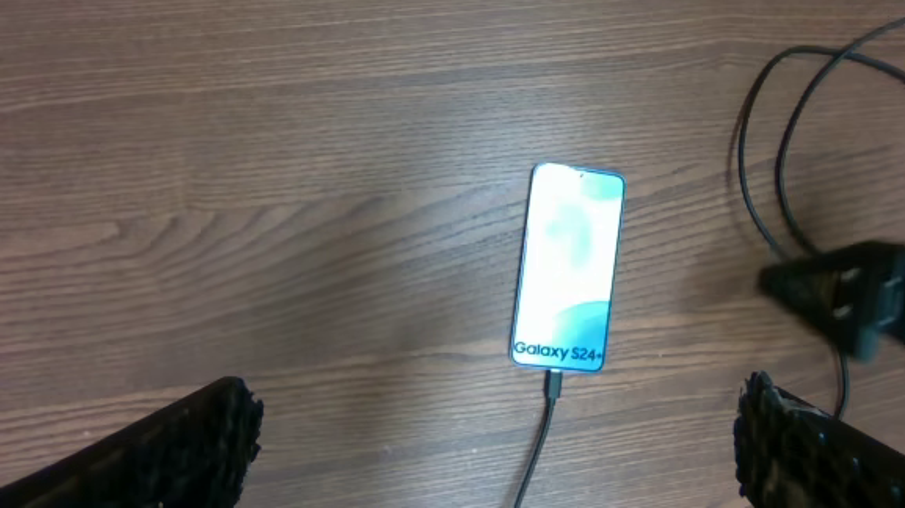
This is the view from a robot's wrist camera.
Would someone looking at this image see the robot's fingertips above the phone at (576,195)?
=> no
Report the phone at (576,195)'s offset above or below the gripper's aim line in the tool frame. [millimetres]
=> down 83 millimeters
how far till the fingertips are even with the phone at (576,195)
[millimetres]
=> around 301 millimeters
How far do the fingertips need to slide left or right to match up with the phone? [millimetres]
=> right 57 millimeters
